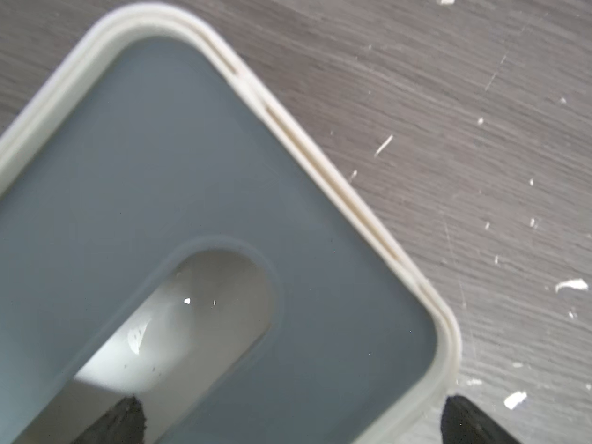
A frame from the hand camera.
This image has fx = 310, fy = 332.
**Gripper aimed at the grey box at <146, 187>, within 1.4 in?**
No

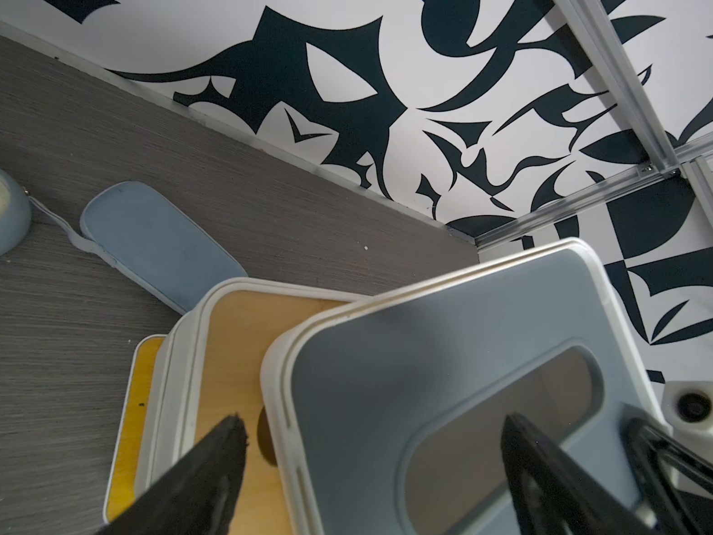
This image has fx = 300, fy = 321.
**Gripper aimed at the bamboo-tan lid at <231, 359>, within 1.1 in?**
No

